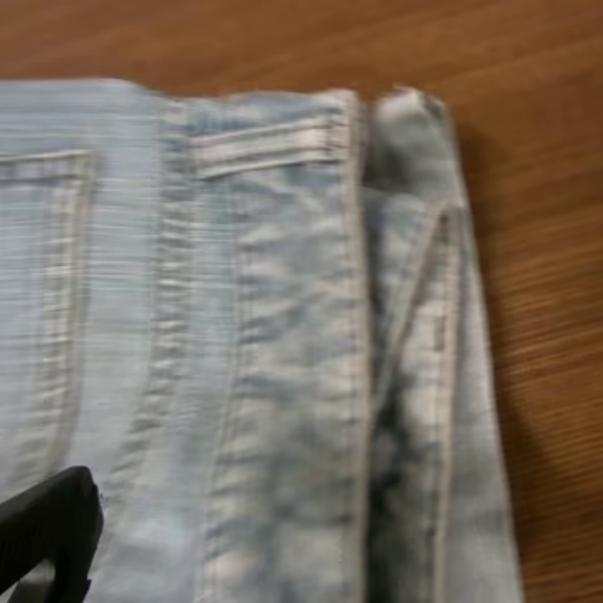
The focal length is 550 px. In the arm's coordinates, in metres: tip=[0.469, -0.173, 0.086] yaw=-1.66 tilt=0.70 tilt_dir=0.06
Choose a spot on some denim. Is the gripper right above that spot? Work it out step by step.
Denim: at (154, 277)
Where the gripper would land: (397, 465)
Error right in the picture: about -0.092 m
Error up in the picture: about 0.068 m
Picture right, in the arm's axes = (cos(yaw), sin(yaw)) = (cos(-1.66), sin(-1.66)) = (-0.089, -0.996)
Picture up, in the arm's axes = (-sin(yaw), cos(yaw)) = (0.996, -0.089)
Move = error right * picture right + error up * picture up = -0.092 * (-0.089, -0.996) + 0.068 * (0.996, -0.089) = (0.076, 0.086) m
Target = tip + move = (0.469, -0.173) + (0.076, 0.086) = (0.545, -0.087) m
Distance to move = sqrt(0.076^2 + 0.086^2) = 0.115 m
Lined up (within 0.02 m)? 0.115 >= 0.02, so no
